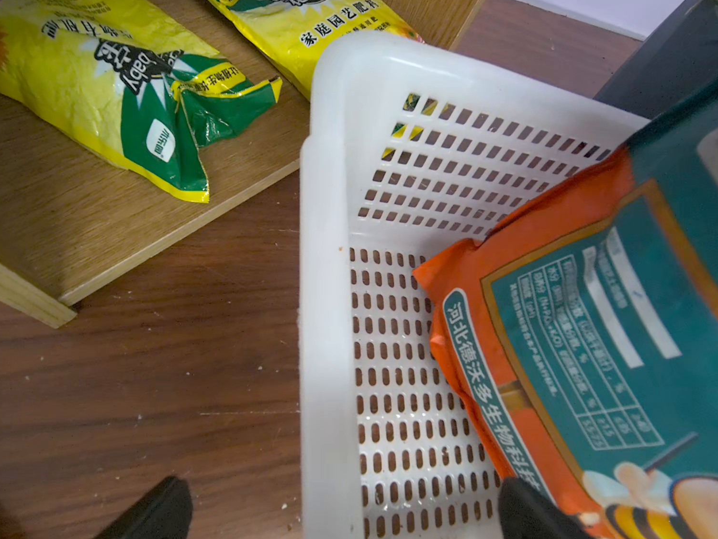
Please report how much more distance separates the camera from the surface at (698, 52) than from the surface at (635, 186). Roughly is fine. 16 centimetres
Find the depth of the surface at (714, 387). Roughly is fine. 10 centimetres
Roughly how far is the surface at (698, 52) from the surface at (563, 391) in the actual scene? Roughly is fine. 32 centimetres
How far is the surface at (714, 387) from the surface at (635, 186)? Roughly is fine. 7 centimetres
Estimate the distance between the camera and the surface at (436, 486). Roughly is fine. 19 centimetres
